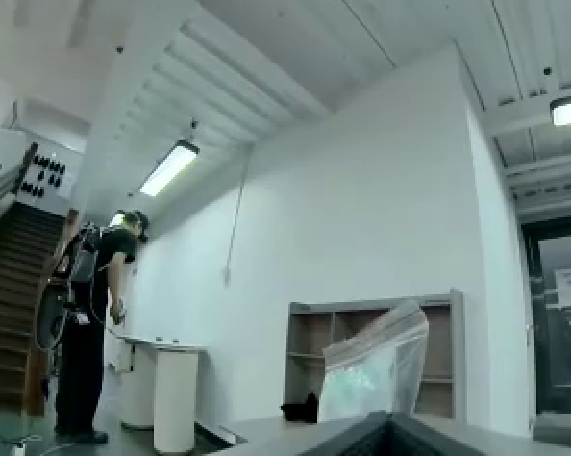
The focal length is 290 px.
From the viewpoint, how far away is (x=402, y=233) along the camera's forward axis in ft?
4.302

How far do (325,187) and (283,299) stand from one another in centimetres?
77.5

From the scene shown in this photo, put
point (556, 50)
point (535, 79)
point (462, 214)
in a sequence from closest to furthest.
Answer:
point (462, 214) < point (556, 50) < point (535, 79)

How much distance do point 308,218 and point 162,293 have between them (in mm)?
2827

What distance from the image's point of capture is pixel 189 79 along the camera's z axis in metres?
2.416

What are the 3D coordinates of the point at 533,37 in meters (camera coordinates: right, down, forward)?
(1.452, -1.325, 1.260)

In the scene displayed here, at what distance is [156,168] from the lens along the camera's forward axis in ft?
9.952

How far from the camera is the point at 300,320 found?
1554 mm

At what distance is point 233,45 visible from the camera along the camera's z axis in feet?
5.802

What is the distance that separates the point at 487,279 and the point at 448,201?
41.5 cm

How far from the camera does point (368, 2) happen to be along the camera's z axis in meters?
1.501

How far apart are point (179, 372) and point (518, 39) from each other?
10.764ft

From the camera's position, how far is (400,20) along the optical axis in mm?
1536

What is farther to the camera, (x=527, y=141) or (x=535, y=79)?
(x=527, y=141)

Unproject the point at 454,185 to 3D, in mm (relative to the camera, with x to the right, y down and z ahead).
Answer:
(755, -215, 1171)

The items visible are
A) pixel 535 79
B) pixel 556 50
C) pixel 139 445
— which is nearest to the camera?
pixel 556 50

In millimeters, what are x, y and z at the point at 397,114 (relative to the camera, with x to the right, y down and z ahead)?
(638, -712, 1638)

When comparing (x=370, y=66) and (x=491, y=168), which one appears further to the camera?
(x=370, y=66)

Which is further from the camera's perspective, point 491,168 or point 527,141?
point 527,141

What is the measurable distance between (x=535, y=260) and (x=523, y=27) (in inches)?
105.96

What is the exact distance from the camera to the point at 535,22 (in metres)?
1.172

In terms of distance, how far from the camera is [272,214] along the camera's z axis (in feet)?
7.612

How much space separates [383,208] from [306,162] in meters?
0.902
